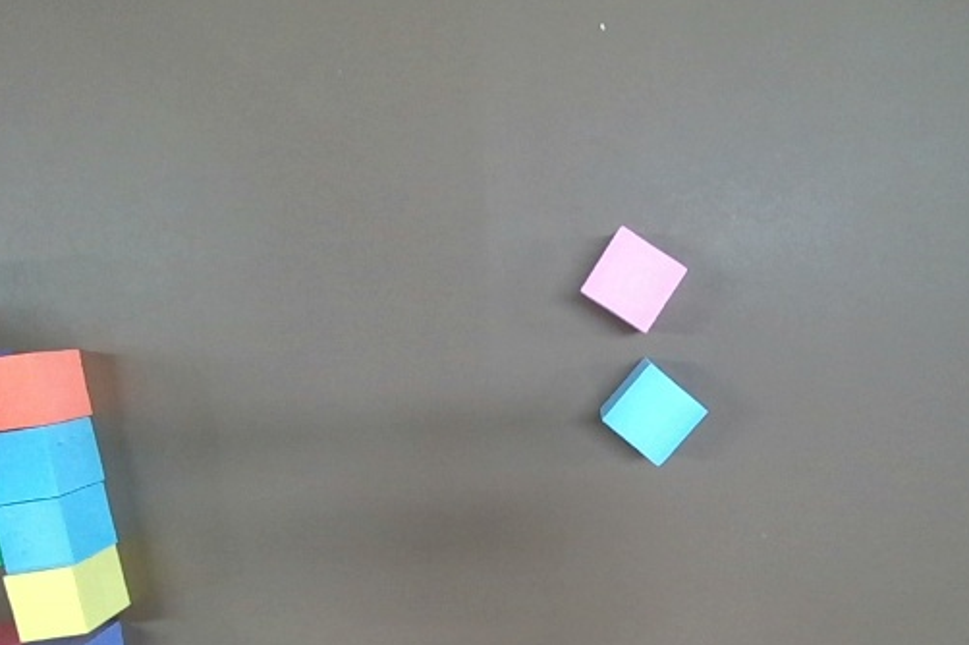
Query: Which one, the pink block located at (634,279) or the light blue block located at (64,530), is not the leftmost of the two?
[1] the pink block [2] the light blue block
Result: 1
Query: Along the image's horizontal, which way should someone push the yellow block located at (64,601) to move it toward the pink block located at (634,279), left or right?
[1] left [2] right
Result: 2
